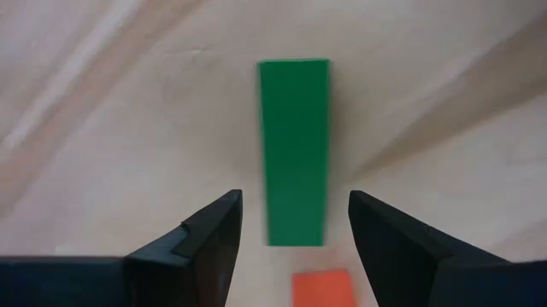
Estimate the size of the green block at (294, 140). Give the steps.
Physical size ≈ 7.4 cm
Opposite edges: (293, 60), (296, 245)
Apparent size = √((296 − 293)² + (245 − 60)²) = 185 px
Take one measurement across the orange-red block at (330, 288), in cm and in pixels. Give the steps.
Physical size ≈ 2.8 cm
Opposite edges: (292, 288), (351, 288)
Apparent size = 351 − 292 = 59 px
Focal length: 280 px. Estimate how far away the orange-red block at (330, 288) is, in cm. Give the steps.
Depth = focal length × physical size / apparent size = 280 × 2.8 / 59 = 13.3 cm
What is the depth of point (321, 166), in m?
0.10
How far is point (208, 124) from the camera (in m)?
0.11
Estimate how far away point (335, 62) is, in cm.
10.2
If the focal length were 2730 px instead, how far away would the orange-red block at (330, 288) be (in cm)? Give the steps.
Depth = focal length × physical size / apparent size = 2730 × 2.8 / 59 = 129.6 cm
